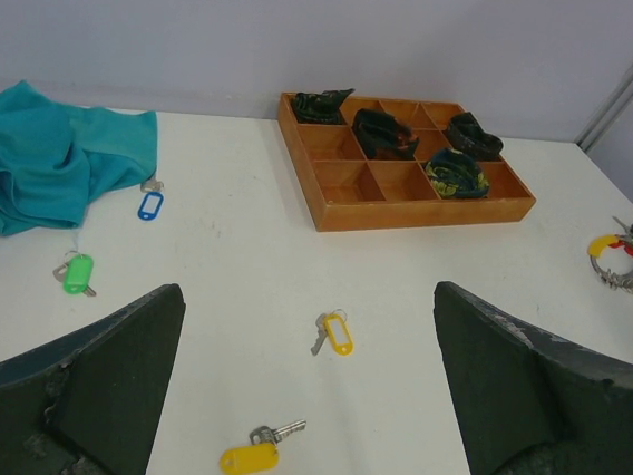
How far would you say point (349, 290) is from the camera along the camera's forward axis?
20.28 inches

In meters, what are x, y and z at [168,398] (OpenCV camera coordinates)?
(-0.132, 0.143, 0.385)

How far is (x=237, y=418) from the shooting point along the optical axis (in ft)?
1.27

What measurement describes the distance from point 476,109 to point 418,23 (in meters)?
0.23

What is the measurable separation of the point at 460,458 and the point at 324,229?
0.30 metres

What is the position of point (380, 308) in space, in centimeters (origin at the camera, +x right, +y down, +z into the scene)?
(7.4, 8.2, 50.8)

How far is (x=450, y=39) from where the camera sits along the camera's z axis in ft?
2.32

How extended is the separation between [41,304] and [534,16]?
81.1cm

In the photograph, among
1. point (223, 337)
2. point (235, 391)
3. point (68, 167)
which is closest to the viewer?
point (235, 391)

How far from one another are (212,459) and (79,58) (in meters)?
0.55

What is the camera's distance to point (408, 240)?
0.60 metres

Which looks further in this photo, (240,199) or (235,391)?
(240,199)

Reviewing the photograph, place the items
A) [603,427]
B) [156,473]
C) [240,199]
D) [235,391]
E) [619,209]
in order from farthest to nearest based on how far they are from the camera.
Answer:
1. [619,209]
2. [240,199]
3. [235,391]
4. [156,473]
5. [603,427]

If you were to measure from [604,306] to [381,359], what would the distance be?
1.179 ft

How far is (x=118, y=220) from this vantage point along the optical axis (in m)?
0.50

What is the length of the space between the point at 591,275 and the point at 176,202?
59.5 cm

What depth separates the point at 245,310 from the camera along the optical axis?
0.46 m

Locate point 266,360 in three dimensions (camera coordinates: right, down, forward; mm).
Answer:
(-49, 122, 431)

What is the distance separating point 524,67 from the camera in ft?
2.56

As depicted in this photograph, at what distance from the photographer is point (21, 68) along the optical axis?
1.938ft

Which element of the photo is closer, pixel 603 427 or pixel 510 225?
pixel 603 427

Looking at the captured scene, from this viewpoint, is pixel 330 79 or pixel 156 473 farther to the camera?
pixel 330 79

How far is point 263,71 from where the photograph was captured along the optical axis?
67.6 cm
